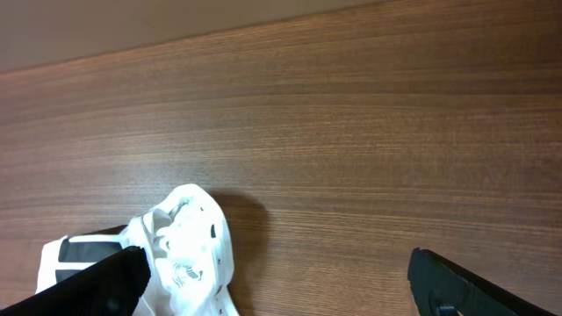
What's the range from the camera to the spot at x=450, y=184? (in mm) 261 mm
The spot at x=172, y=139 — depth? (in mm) 359 mm
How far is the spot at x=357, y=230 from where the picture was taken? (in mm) 273 mm
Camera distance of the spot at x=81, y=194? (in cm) 37.7 cm
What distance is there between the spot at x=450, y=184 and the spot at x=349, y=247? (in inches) 4.3 in
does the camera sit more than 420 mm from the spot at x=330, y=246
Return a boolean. False
